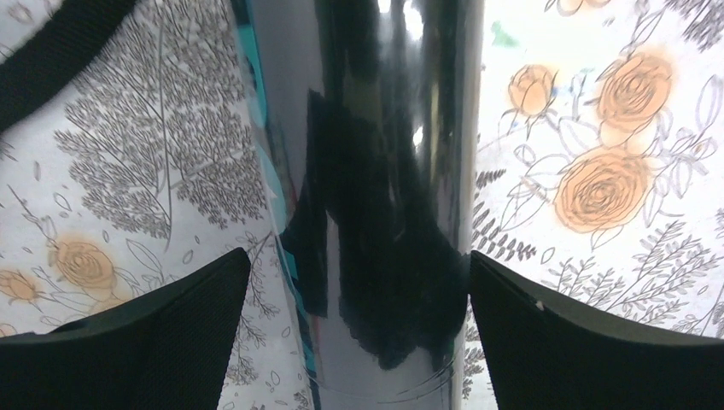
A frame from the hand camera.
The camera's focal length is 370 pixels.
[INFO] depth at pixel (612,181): 15.5 centimeters.
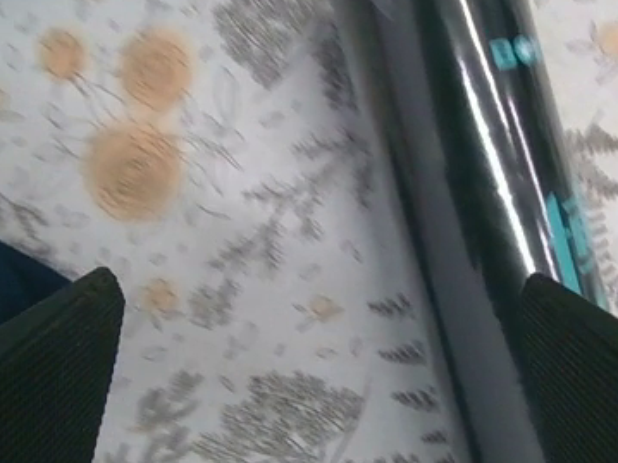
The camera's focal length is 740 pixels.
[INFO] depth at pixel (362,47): 24.3 centimeters.
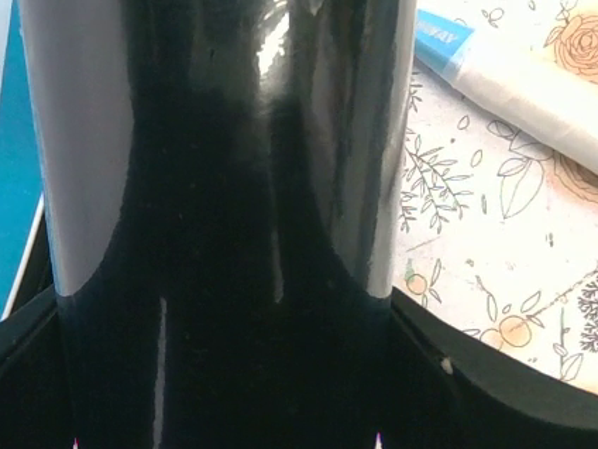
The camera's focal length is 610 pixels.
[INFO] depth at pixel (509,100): 23.2 centimeters.
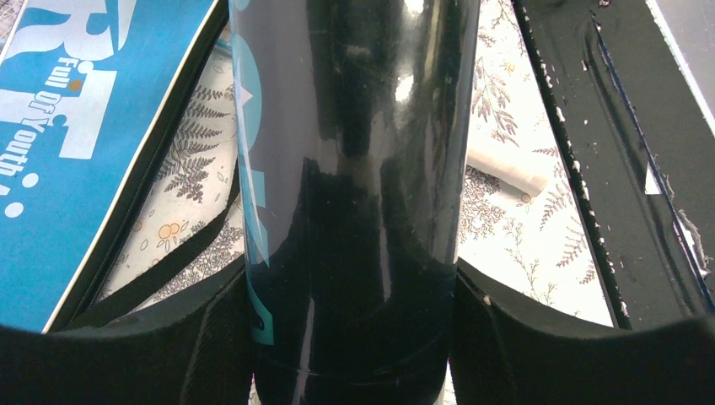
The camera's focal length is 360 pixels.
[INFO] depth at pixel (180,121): 29.2 centimeters.
